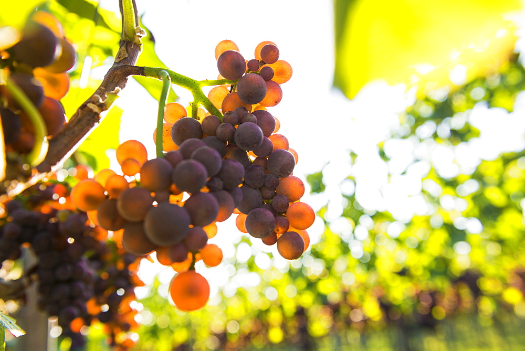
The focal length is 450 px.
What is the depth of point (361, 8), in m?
0.078
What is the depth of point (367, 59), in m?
0.082
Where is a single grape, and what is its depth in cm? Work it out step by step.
Location: (166, 224)
Edges: (144, 230), (189, 217)
Size in the image = sqrt((189 - 144)**2 + (230 - 217)**2) = 47 px
True size ~ 1.5 cm
Distance = focal length * true size / size in the image = 450 * 1.5 / 47 = 14.4 cm
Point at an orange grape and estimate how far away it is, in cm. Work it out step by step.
Location: (189, 290)
Edges: (176, 274), (201, 307)
Size in the image = sqrt((201 - 176)**2 + (307 - 274)**2) = 41 px
True size ~ 1.4 cm
Distance = focal length * true size / size in the image = 450 * 1.4 / 41 = 15.4 cm
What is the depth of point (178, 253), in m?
0.153
